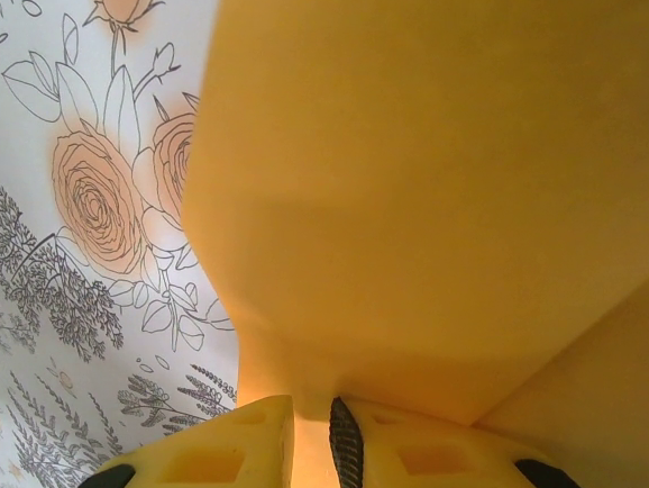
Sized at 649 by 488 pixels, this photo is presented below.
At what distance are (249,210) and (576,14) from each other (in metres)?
0.06

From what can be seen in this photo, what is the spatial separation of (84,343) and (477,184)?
5.53 inches

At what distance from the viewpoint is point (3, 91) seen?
11.9 cm

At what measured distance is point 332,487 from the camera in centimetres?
9.8

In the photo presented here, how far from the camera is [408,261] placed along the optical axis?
6.9cm

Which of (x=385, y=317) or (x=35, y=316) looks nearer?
(x=385, y=317)

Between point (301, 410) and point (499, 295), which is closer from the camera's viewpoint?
point (499, 295)

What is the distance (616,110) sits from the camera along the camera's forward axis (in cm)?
5.0

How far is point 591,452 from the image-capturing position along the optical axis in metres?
0.07

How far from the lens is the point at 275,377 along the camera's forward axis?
0.318ft

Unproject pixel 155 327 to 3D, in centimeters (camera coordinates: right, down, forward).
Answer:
(-4.6, 2.3, 11.9)

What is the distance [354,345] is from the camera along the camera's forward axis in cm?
8.1

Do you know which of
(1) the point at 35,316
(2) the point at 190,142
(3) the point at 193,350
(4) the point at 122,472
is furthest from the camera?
(1) the point at 35,316

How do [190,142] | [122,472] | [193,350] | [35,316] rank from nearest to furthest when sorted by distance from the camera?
[122,472] < [190,142] < [193,350] < [35,316]

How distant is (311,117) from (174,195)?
4.2 cm

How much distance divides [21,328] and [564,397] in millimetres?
192

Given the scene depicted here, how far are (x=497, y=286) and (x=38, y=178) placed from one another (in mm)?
127

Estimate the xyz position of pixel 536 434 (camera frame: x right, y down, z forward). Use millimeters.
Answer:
(34, 30, 69)

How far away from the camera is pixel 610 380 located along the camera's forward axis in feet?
0.20

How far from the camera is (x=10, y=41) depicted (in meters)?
0.11

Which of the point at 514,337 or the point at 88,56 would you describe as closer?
the point at 514,337

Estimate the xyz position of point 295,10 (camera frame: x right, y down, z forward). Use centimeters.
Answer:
(-0.4, -3.5, 6.6)
